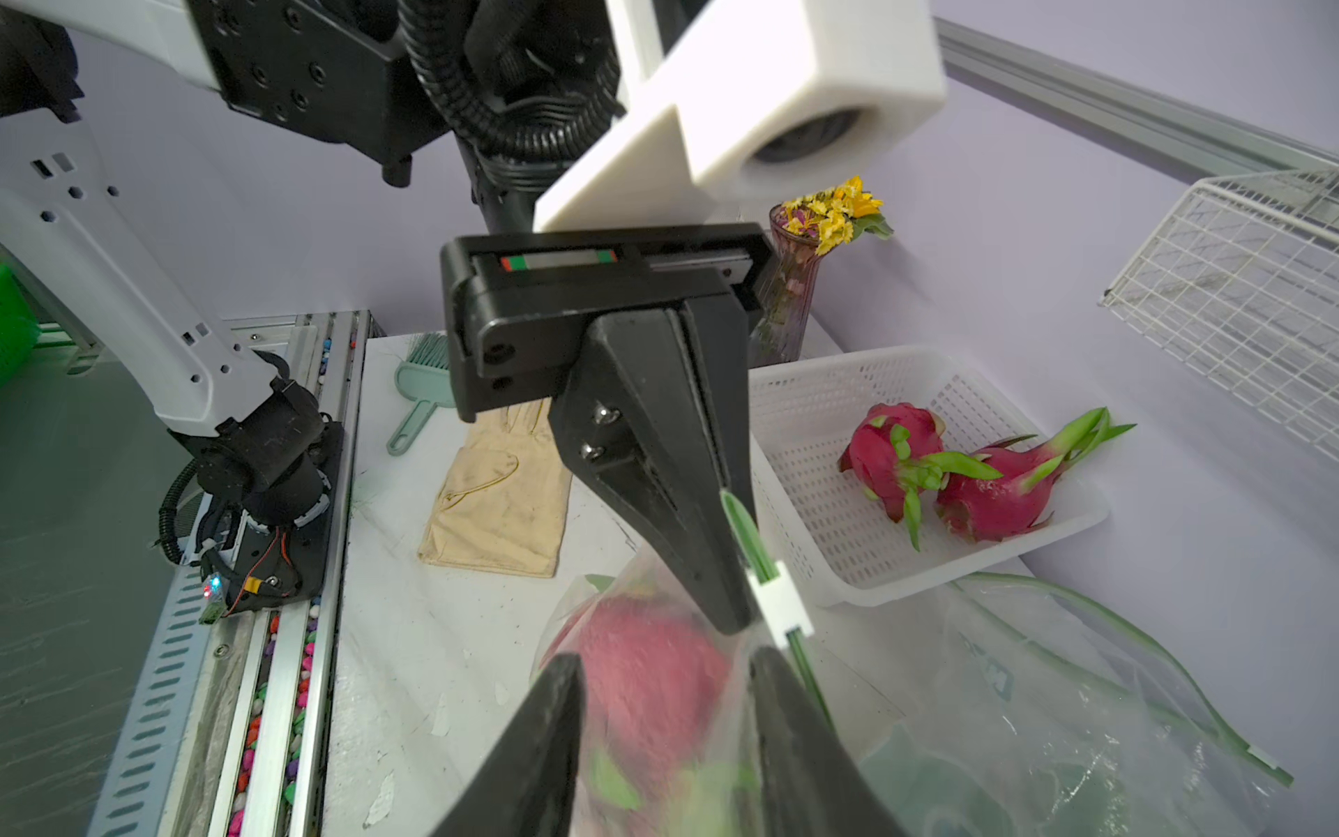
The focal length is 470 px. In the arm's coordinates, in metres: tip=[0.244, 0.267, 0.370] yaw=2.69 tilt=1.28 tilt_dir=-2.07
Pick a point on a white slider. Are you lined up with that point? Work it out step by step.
White slider: at (782, 602)
Going straight down, the gripper lands: below the image
Gap right in the image ≈ 0.022 m
Gap up in the image ≈ 0.011 m
Image right, in the arm's axes = (cos(yaw), sin(yaw)) = (cos(2.69), sin(2.69)) = (-0.900, 0.436)
Image up, in the arm's axes = (-sin(yaw), cos(yaw)) = (-0.436, -0.900)
Move = gap right × image right + gap up × image up = 0.022 × (-0.900, 0.436) + 0.011 × (-0.436, -0.900) = (-0.025, 0.000) m
Target = tip + move = (0.244, 0.267) + (-0.025, 0.000) = (0.219, 0.267) m
Distance to move = √((-0.025)² + 0.000²) = 0.025 m
Lined up (within 0.02 m)? 0.025 ≥ 0.02, so no
